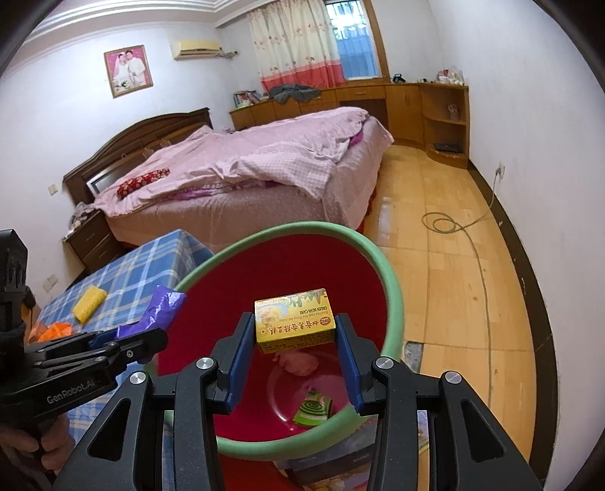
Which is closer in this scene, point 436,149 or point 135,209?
point 135,209

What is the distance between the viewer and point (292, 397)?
336 millimetres

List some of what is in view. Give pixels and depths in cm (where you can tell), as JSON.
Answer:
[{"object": "cable", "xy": [477, 257]}, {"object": "pink bed", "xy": [246, 178], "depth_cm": 76.9}, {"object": "wooden floor", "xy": [446, 287], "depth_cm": 82.4}, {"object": "green packet", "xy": [314, 410], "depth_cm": 30.6}, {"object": "small yellow box", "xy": [295, 321], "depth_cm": 11.5}]

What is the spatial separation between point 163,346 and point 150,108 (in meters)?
2.941

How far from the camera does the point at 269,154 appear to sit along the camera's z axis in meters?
0.734

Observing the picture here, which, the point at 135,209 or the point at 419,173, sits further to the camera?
the point at 419,173

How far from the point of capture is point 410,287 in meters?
0.883

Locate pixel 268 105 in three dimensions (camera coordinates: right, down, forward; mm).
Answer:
(-404, -2148, 2769)

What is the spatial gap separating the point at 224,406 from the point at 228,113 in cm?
389.8

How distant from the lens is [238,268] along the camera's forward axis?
0.291 m

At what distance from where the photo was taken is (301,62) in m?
2.396

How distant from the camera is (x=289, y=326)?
0.114 m

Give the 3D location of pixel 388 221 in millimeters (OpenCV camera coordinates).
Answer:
(525, -216, 1268)

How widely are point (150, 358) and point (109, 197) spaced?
207.3cm

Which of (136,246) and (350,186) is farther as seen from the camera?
(136,246)

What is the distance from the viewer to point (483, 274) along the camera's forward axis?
0.807 metres

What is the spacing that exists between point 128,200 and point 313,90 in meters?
2.519

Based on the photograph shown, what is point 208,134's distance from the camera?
7.571ft
